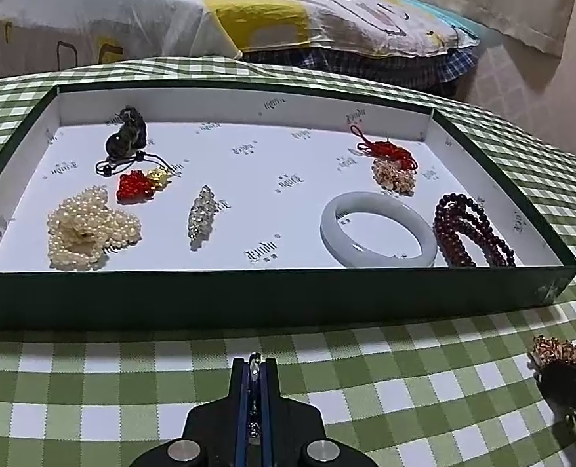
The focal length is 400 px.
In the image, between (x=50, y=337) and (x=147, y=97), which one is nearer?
(x=50, y=337)

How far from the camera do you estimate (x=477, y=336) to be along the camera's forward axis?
19.0 centimetres

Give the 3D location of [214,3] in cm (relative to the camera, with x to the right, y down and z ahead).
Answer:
(-9.6, -33.0, 50.3)

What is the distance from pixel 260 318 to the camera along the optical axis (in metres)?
0.17

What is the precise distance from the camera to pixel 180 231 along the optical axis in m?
0.21

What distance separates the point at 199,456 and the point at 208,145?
243 mm

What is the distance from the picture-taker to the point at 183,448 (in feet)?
0.24

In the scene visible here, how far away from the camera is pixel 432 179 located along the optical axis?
0.31 meters

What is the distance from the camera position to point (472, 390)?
0.536 feet

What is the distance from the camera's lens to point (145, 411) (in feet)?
0.43

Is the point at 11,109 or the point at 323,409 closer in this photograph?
the point at 323,409

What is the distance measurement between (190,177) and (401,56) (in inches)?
37.44

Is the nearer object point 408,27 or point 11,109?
point 11,109

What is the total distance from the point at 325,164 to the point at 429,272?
14.8 cm

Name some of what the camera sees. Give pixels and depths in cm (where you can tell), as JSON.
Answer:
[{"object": "small earring", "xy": [253, 367]}, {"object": "shallow green cardboard tray", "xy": [255, 302], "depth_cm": 15.7}]

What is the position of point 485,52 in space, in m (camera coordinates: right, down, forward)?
(0.866, -0.803, 1.495)

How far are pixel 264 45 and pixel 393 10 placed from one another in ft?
2.86

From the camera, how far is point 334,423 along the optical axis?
0.463 ft
